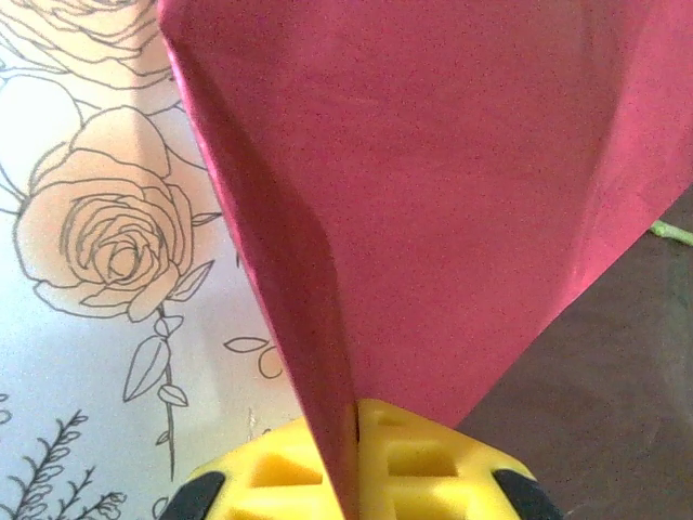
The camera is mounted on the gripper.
Q: What distance is the spot at pixel (256, 137) from the camera at?
A: Approx. 7.9 centimetres
Q: Find any paper. Give the pixel, then the depth in centimeters.
A: (455, 173), 10.4 centimetres
Q: Say the depth of the spot at pixel (197, 252).
A: Approx. 7.7 centimetres
